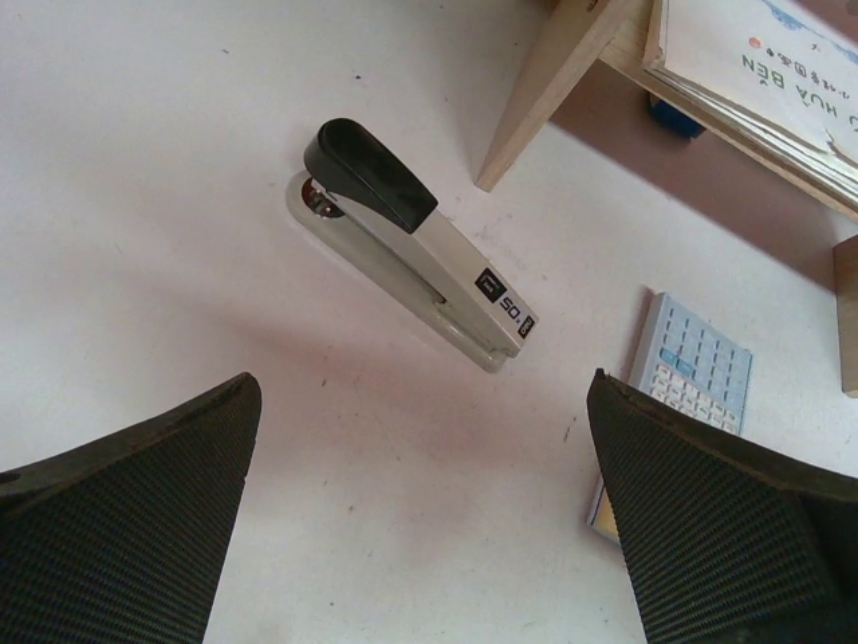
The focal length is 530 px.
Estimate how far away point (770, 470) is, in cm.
7.8
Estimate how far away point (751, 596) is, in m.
0.072
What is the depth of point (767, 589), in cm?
6.8
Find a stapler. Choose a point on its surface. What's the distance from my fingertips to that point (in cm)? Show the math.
Where the fingertips would meet: at (423, 385), depth ≈ 14.9 cm
Stapler: at (358, 200), depth ≈ 25.0 cm
Forward = object depth − fingertip depth = 25.0 − 14.9 = 10.1 cm
Right of the fingertips ≈ -3.2 cm
Down from the fingertips ≈ -7.5 cm
Straight-line distance = √(forward² + right² + down²) = √(10.1² + (-3.2)² + (-7.5)²) = 13.0 cm
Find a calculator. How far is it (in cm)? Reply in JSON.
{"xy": [689, 365], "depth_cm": 32.7}
